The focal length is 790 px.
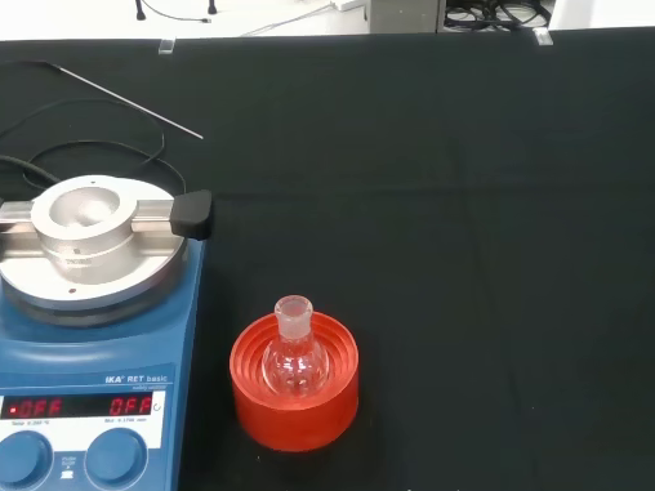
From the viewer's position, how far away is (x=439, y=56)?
1.008m

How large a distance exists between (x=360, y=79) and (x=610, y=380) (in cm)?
49.9

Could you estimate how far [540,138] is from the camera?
86.9 cm

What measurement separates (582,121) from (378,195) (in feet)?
0.899

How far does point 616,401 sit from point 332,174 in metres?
0.359

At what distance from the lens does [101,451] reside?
1.713 ft

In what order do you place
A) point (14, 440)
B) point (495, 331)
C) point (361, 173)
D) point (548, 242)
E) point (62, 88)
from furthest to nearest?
1. point (62, 88)
2. point (361, 173)
3. point (548, 242)
4. point (495, 331)
5. point (14, 440)

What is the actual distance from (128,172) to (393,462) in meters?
0.430

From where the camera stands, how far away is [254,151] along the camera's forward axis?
0.850 meters

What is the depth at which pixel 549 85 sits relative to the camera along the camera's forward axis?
0.954m

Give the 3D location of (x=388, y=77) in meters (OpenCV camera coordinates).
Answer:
(0.076, -0.207, 0.966)

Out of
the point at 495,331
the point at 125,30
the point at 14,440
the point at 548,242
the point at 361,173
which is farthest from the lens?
the point at 125,30

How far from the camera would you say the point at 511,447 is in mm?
576

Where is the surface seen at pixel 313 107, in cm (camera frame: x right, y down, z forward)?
(-1.6, -16.2, 91.5)

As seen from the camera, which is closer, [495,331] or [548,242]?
[495,331]

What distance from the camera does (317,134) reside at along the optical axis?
0.875m

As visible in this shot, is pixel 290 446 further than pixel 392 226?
No

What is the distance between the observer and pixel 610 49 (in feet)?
3.348

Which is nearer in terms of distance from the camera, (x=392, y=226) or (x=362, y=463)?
(x=362, y=463)

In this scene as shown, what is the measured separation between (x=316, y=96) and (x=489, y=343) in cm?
41.3

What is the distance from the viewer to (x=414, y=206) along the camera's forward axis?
0.779 m

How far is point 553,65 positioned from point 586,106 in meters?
0.099

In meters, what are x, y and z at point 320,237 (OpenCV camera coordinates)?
(-0.007, -0.007, 0.745)
